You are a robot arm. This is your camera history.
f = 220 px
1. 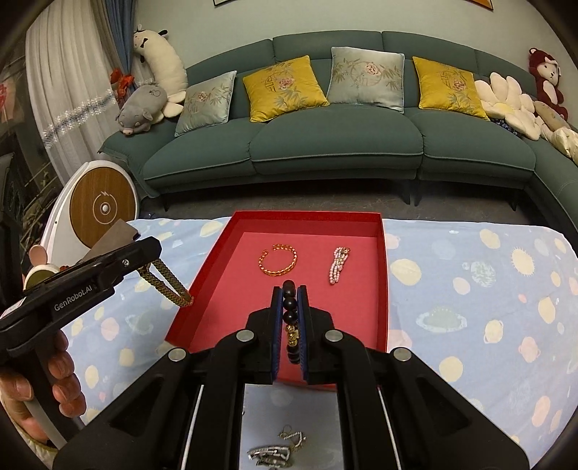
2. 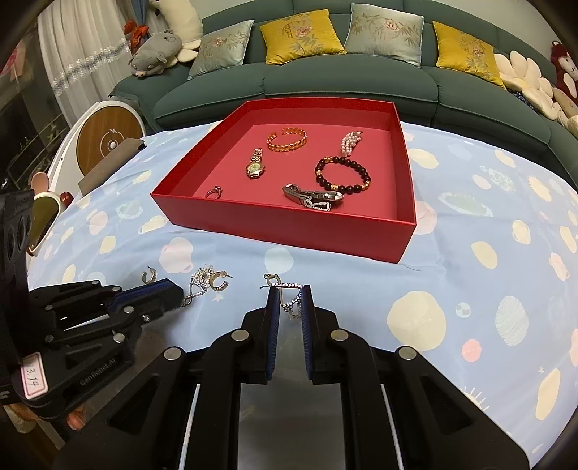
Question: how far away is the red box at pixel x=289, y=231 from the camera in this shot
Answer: ~6.7 inches.

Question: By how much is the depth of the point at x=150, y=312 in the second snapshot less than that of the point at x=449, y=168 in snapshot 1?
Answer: 21.7 inches.

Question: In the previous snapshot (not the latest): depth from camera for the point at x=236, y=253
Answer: ~14.2 inches.

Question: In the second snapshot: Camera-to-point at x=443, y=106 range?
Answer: ~22.8 inches.

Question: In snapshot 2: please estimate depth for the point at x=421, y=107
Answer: ~24.6 inches.

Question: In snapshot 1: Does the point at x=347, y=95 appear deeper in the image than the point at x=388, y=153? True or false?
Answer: True.

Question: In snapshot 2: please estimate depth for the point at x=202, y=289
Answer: ~6.9 inches.

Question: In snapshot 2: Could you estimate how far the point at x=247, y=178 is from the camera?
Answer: ~10.1 inches.

